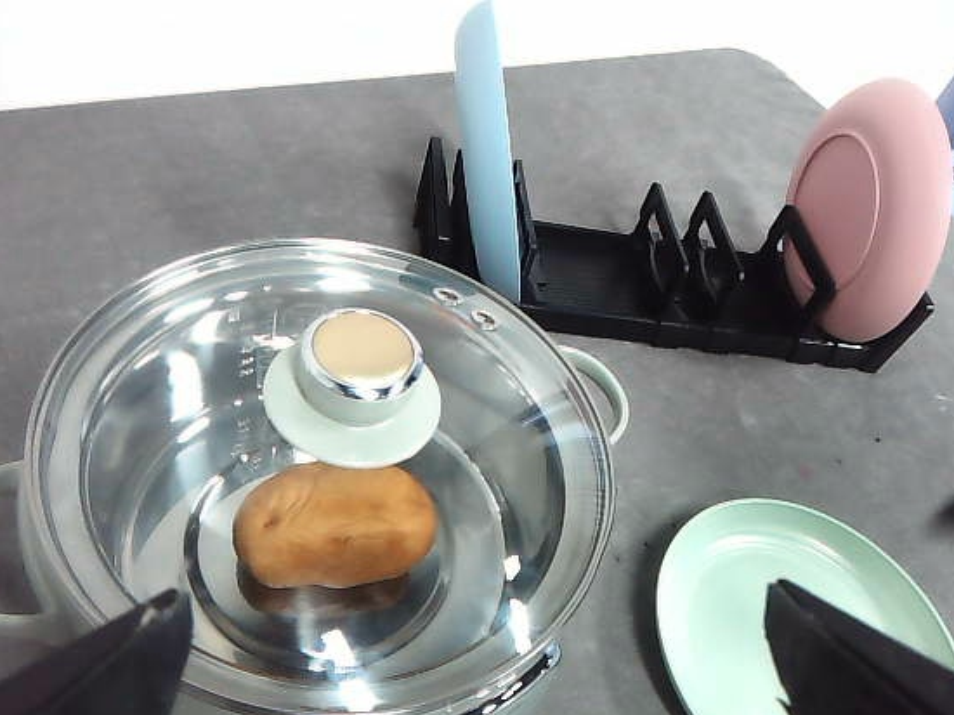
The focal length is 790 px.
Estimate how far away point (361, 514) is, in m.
0.363
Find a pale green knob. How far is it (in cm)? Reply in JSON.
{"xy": [359, 354], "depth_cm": 29.7}
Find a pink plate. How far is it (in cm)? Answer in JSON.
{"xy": [862, 200], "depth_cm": 58.0}
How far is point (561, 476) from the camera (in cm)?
37.1
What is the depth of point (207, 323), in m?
0.383
